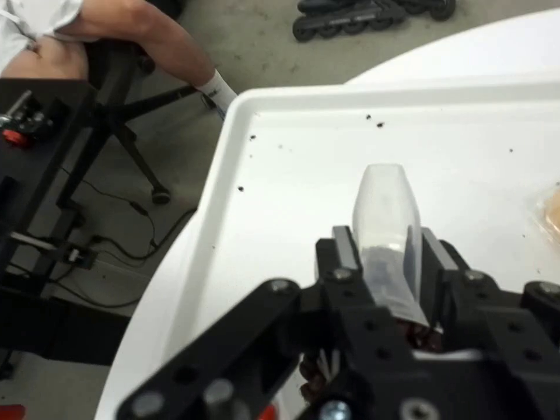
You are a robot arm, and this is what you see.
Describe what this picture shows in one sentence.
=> A black robotic gripper holds a translucent plastic object over a white tray, with a person's bare leg and a pair of inline skates in the background.
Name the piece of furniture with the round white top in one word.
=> Table
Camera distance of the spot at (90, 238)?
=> About 164.2 cm.
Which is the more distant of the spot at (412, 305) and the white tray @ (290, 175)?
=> The white tray @ (290, 175).
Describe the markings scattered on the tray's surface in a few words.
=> Small dark specks
